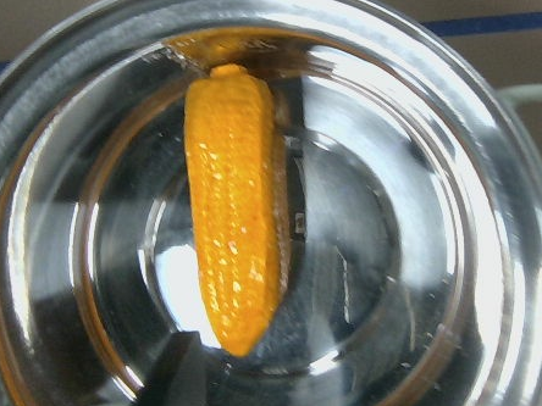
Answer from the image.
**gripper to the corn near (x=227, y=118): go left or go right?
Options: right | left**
left

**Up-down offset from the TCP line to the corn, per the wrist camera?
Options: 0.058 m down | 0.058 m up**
0.058 m up

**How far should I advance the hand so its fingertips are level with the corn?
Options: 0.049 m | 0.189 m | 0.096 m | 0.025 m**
0.096 m

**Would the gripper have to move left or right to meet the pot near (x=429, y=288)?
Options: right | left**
right

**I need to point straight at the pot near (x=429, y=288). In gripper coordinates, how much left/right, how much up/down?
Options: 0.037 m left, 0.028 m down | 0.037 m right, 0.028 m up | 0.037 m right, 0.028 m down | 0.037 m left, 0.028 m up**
0.037 m right, 0.028 m down

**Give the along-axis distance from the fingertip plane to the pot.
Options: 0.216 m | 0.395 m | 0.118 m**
0.118 m

